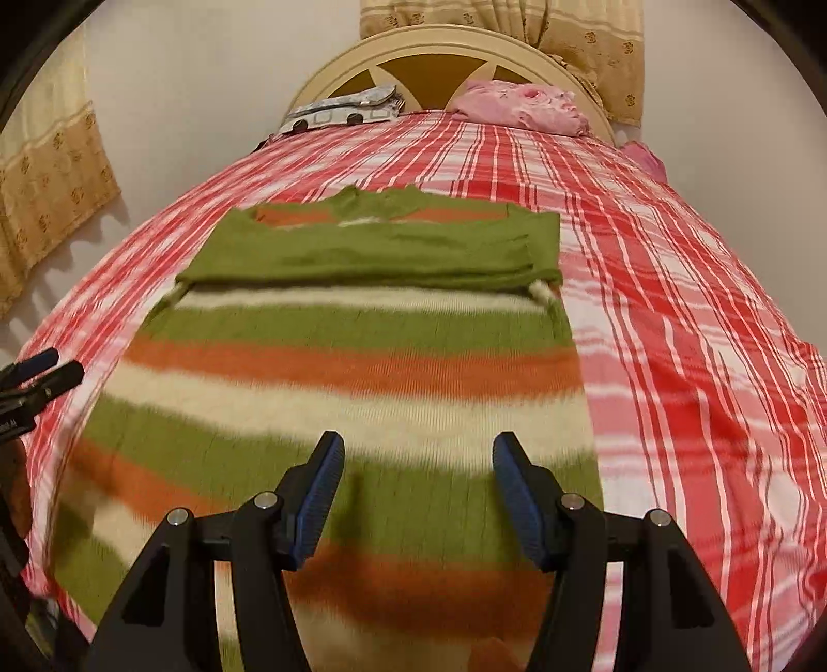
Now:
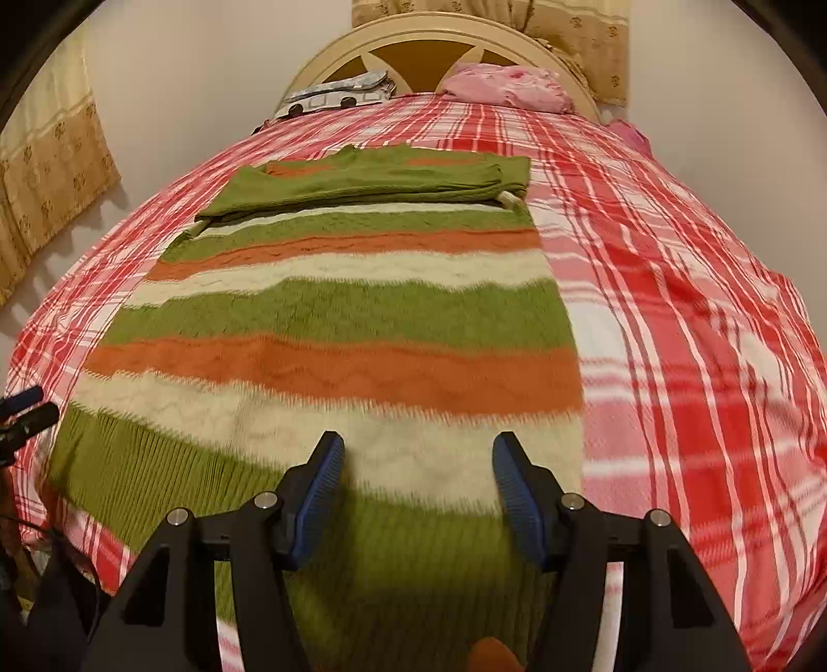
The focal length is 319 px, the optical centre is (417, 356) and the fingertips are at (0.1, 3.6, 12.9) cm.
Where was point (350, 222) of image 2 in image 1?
[343, 320]
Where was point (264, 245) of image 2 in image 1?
[245, 349]
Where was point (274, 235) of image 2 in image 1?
[258, 330]
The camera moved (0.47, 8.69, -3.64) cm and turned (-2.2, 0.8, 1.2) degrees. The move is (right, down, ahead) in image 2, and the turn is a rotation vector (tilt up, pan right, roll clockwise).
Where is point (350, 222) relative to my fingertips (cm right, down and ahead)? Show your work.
Match in image 1: (343, 320)
Lens distortion: too large to triangulate
Depth by eye ~ 25.5 cm
Right of the camera ~ -5.8 cm
Down from the camera ~ -11.6 cm
From the fingertips = (right, down, depth) - fingertips = (-5.8, -11.6, 25.5) - (0.1, 3.6, 12.9) = (-5.9, -15.2, 12.6) cm
If I closed now, would that point be between the fingertips? no
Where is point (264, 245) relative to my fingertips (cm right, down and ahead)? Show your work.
Match in image 1: (245, 349)
Lens distortion: too large to triangulate
Depth by eye ~ 24.9 cm
Right of the camera ~ -13.7 cm
Down from the camera ~ -9.9 cm
From the fingertips = (right, down, depth) - fingertips = (-13.7, -9.9, 24.9) - (0.1, 3.6, 12.9) = (-13.8, -13.5, 12.0) cm
If I closed now, would that point be between the fingertips? no
